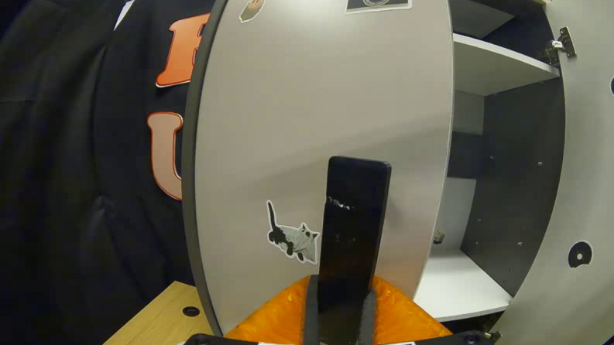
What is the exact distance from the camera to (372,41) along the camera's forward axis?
0.128m

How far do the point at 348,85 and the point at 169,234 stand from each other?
2.750ft

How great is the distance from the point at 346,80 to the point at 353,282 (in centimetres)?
12.6

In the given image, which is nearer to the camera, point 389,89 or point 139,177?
point 389,89

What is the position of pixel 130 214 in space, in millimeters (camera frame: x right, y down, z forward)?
(-640, 175, 714)

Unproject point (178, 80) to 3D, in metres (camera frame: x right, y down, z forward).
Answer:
(-0.383, -0.295, 0.607)

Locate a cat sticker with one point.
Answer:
(293,240)

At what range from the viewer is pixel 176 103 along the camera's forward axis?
0.617 metres

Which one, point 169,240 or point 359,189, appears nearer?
point 359,189

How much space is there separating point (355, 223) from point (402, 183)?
45mm

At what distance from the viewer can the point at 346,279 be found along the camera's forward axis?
10.3cm

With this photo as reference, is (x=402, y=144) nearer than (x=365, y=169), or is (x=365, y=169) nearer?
(x=365, y=169)

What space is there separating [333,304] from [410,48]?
0.166 m

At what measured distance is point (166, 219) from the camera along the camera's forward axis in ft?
2.360

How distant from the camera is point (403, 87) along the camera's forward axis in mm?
125

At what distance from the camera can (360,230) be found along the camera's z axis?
101 mm

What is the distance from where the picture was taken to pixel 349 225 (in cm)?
10.4

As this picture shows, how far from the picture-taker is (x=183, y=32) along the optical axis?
22.84 inches
